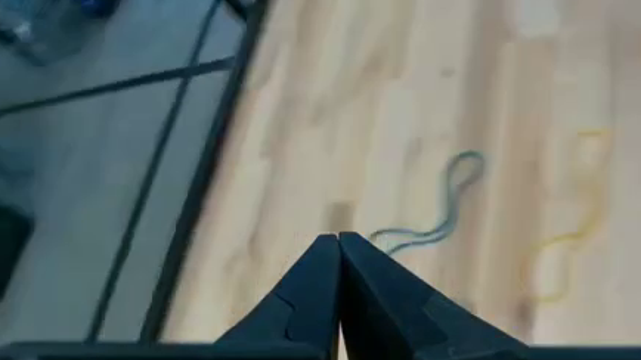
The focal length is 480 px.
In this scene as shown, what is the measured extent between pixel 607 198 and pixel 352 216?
0.224 meters

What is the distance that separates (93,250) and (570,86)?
2187 millimetres

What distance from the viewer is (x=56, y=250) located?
234.1 cm

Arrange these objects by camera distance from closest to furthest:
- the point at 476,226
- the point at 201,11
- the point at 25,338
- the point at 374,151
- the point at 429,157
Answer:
1. the point at 476,226
2. the point at 429,157
3. the point at 374,151
4. the point at 25,338
5. the point at 201,11

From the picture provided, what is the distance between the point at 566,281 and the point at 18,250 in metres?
2.822

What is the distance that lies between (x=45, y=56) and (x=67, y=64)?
0.362 m

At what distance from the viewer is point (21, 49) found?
344.2 centimetres

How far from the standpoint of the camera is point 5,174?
2.883 metres

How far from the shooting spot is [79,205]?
2.409m

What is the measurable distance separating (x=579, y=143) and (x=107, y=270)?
204.8 centimetres

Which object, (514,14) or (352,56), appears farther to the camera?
(352,56)

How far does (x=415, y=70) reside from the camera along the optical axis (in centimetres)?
53.2

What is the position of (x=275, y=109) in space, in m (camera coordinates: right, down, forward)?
(-0.060, -0.092, 0.628)

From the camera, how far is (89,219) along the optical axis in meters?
2.301

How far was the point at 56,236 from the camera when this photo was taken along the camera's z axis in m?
2.398

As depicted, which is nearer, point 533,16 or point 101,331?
point 533,16

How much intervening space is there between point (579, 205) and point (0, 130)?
13.152 feet

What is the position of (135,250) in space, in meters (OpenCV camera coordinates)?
(-0.789, 0.298, 2.001)

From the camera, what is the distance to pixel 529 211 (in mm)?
405

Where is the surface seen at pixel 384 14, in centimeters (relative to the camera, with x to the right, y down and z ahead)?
(7.9, -20.7, 59.5)

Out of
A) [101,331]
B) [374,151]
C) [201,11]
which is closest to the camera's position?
[374,151]

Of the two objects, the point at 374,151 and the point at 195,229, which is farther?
the point at 195,229

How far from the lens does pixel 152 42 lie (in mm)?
2756
